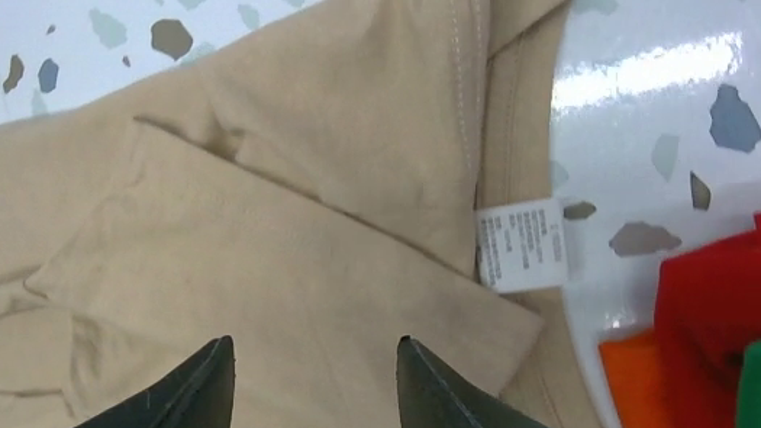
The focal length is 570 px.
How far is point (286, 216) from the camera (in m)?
0.237
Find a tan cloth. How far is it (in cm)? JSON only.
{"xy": [270, 195], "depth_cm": 23.8}
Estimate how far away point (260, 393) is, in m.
0.259
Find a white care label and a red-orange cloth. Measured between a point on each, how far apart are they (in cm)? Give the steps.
White care label: pixel (521, 235), depth ≈ 20.6 cm
Red-orange cloth: pixel (634, 370), depth ≈ 18.8 cm
Offset in the image plane ≈ 5.6 cm
Depth offset = 20.6 - 18.8 = 1.8 cm
Distance = √(offset in the image plane² + depth offset²) = √(5.6² + 1.8²) = 5.9 cm
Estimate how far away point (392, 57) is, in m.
0.210
